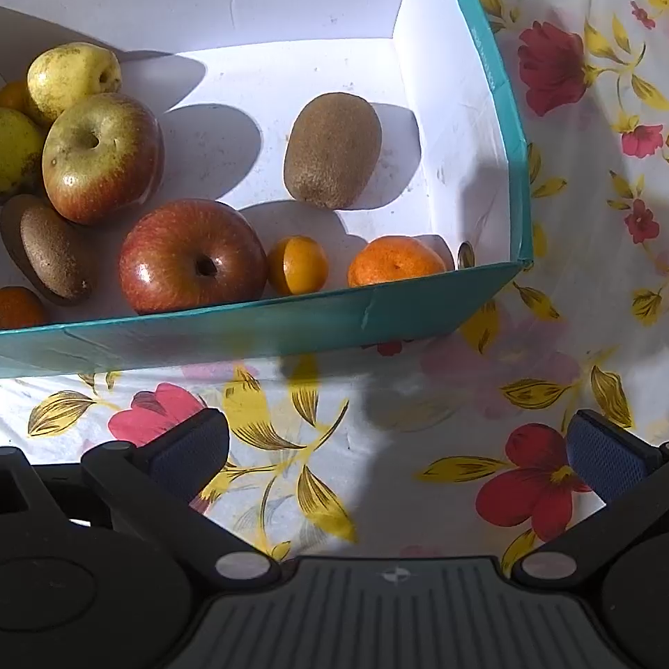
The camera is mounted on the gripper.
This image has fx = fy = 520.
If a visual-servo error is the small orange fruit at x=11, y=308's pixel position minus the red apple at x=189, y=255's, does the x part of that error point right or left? Left.
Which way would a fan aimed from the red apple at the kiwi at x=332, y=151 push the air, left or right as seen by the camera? Right.
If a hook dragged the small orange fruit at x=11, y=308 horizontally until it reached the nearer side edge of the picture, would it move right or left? Left.
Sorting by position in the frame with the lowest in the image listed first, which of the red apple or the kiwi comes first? The red apple.
